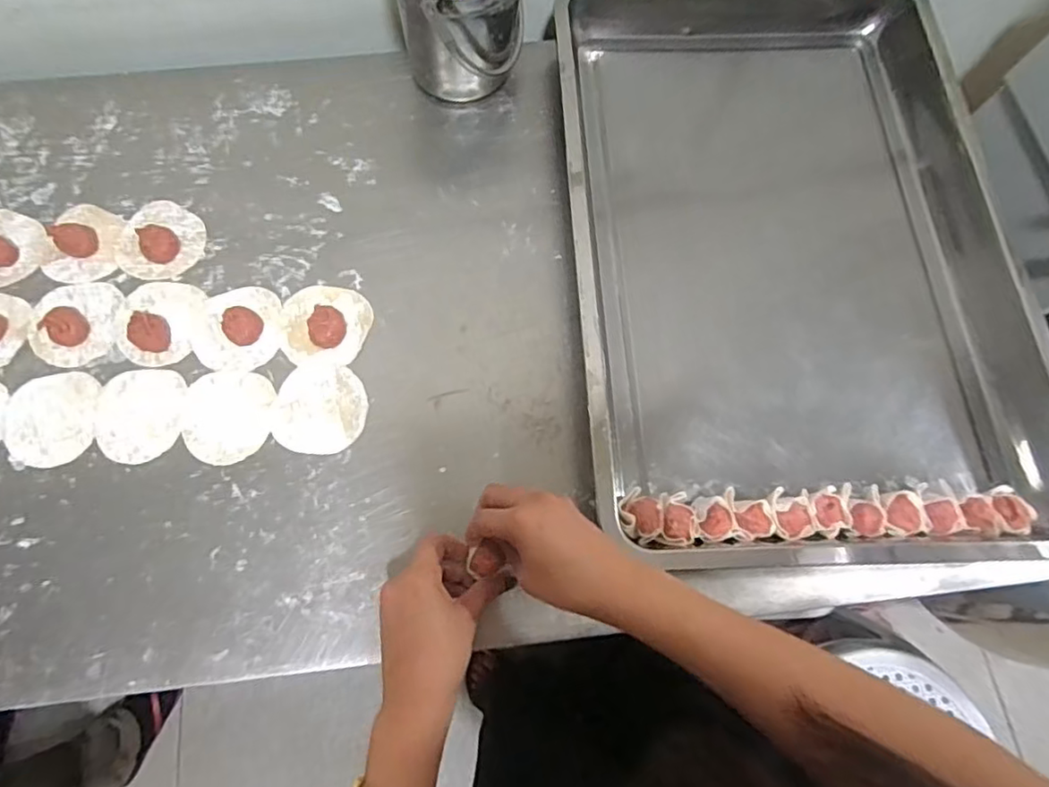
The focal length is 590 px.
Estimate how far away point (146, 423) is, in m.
0.51
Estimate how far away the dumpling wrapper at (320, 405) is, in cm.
51.4
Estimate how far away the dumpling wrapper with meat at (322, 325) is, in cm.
53.4
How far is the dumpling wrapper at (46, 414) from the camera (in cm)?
50.9
